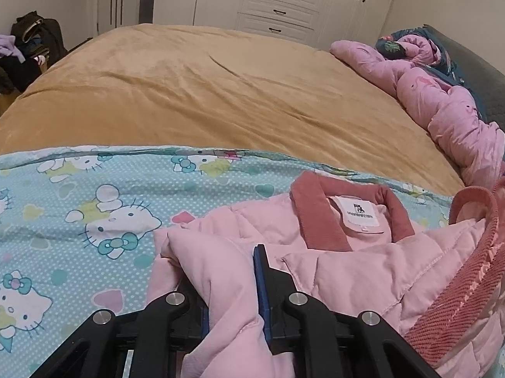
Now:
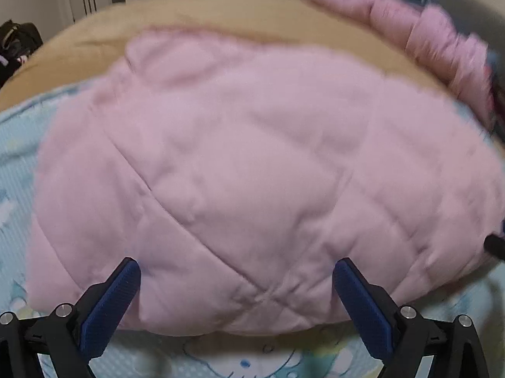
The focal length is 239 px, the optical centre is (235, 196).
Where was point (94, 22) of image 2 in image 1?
[121, 42]
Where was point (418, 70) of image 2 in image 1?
[436, 155]
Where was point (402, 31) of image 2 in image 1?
[428, 110]
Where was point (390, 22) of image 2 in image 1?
[417, 98]
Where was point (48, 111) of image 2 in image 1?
[72, 179]
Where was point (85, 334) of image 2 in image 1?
on the gripper
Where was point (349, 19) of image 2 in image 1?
[375, 84]
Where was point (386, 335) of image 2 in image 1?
on the gripper
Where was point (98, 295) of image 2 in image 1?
on the gripper
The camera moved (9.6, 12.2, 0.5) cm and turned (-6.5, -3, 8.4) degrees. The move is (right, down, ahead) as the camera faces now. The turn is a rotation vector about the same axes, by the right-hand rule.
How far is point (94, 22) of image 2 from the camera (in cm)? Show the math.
Match in image 1: (121, 42)
Lens distortion: too large to triangulate
Depth by eye: about 70.3 cm
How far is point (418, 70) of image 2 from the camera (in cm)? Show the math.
Match in image 1: (436, 155)
Lens distortion: too large to triangulate
Depth by eye: about 58.1 cm
